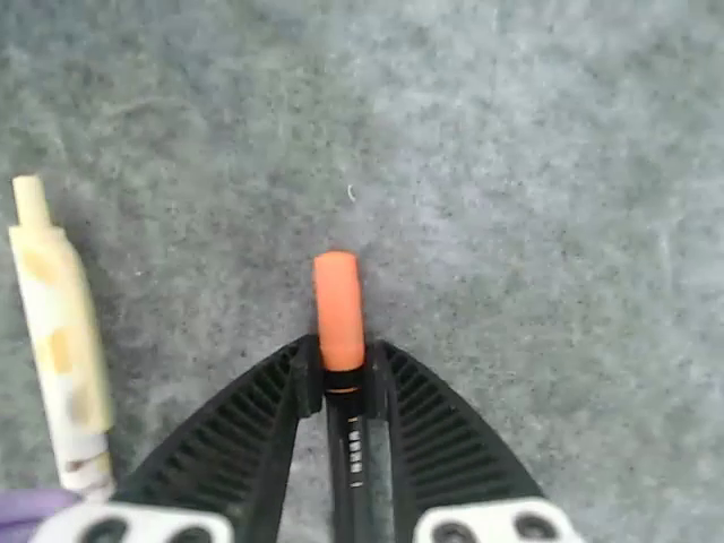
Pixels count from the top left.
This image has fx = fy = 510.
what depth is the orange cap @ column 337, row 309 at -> Around 113 millimetres
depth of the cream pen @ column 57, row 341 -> Around 113 millimetres
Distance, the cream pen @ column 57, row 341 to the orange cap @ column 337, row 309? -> Around 62 millimetres
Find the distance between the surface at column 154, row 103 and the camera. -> Around 116 millimetres
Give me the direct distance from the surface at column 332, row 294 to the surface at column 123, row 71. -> Around 69 millimetres
